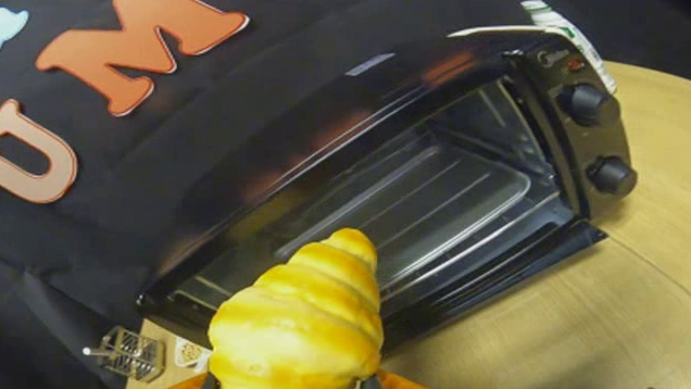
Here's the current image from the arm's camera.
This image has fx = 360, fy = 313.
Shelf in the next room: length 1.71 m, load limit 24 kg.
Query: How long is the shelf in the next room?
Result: The shelf in the next room is 1.71 m long.
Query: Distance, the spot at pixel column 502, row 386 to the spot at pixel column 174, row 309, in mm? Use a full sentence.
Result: From the spot at pixel column 502, row 386 to the spot at pixel column 174, row 309 it is 262 millimetres.
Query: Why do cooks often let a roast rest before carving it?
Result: Resting lets the juices settle back through the meat, so less runs out when it is cut.
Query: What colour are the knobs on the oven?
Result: The knobs on the oven are black.
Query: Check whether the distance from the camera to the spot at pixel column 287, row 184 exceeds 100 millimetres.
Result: yes
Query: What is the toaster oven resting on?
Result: The toaster oven is resting on a wooden-looking tabletop.
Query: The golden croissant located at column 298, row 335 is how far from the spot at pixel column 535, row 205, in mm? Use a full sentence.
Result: The estimated distance from the golden croissant located at column 298, row 335 to the spot at pixel column 535, row 205 is 240 millimetres.
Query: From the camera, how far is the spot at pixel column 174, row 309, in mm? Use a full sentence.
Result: Along the camera's viewing axis, the spot at pixel column 174, row 309 is 235 millimetres out.
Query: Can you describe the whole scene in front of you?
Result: A toaster oven with a glass front sits on a light wooden-looking table, and a croissant-shaped item is held in front of it. Behind it is a dark cloth with large letter cutouts, and a small metal wire holder stands off to one side.
